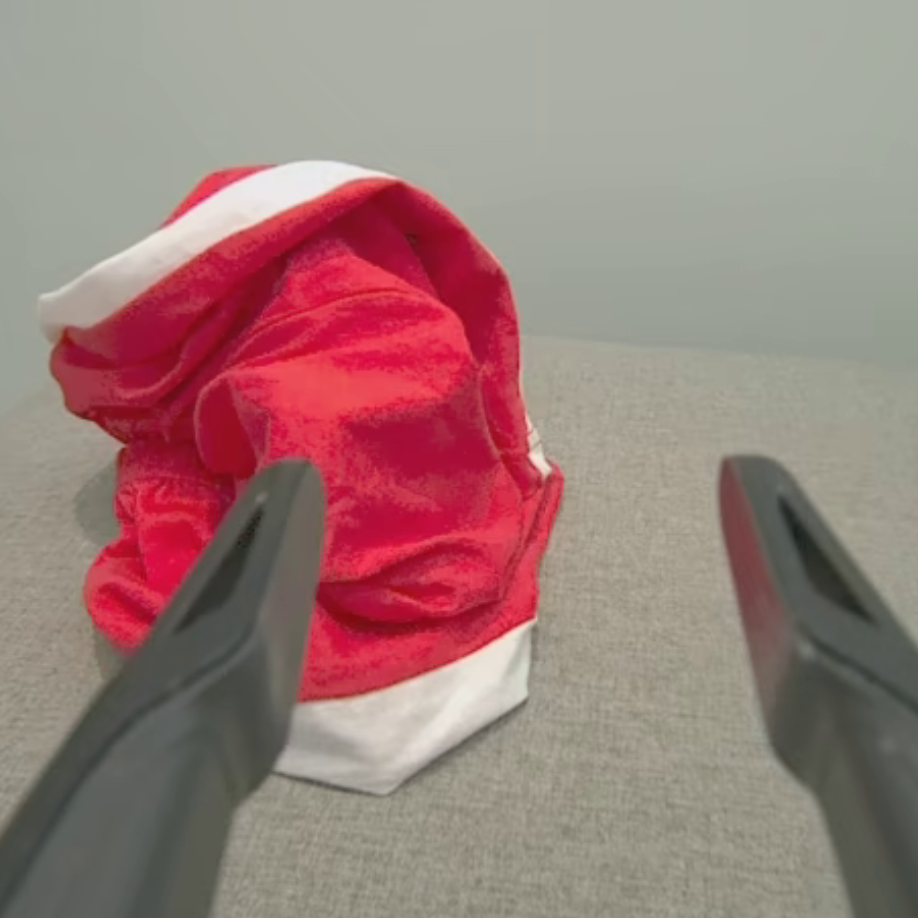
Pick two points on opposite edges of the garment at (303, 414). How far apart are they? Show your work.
Real size ≈ 16.5 cm
Opposite edges: (264, 167), (363, 788)
Size in pixels = √((363 − 264)² + (788 − 167)²) = 629 px
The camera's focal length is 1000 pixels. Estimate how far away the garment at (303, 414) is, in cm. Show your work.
Depth = focal length × real size ÷ size in pixels = 1000 × 16.5 ÷ 629 = 26.2 cm
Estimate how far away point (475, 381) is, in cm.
26.4
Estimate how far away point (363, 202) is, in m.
0.28
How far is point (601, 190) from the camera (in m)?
0.74
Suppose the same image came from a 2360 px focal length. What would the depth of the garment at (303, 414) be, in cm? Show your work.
Depth = focal length × real size ÷ size in pixels = 2360 × 16.5 ÷ 629 = 61.9 cm
